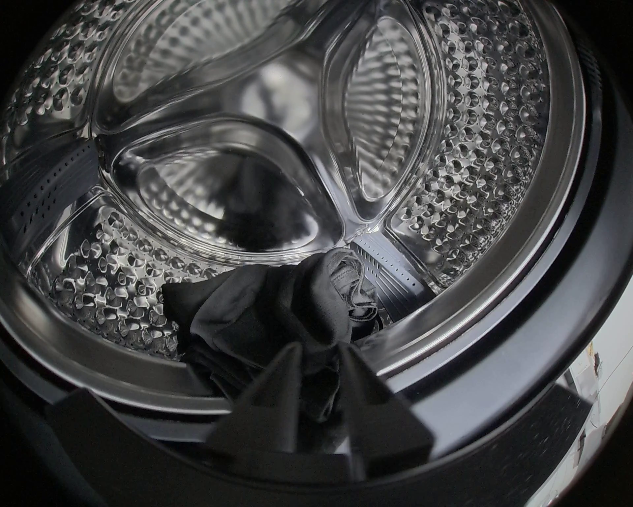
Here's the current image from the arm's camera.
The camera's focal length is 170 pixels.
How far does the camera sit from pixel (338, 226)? 29.1 centimeters.
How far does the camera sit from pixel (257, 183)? 20.8 centimeters.
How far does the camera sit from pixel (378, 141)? 22.3 centimeters.
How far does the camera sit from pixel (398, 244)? 27.5 centimeters.
